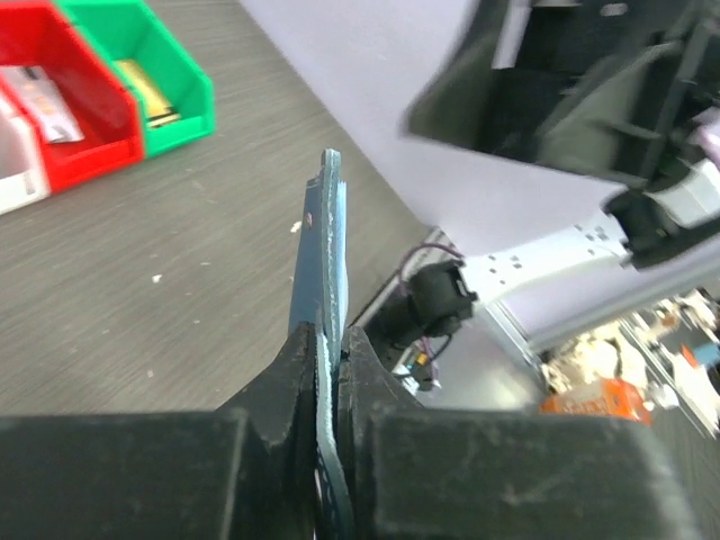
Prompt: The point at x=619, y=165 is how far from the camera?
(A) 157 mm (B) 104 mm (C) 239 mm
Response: C

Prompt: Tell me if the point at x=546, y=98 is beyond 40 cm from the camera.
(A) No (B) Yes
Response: A

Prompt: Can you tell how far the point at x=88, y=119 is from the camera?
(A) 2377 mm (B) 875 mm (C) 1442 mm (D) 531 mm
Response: D

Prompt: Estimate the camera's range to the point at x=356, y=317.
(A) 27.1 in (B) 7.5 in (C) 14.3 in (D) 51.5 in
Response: A

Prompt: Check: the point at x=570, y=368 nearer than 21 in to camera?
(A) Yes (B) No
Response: B

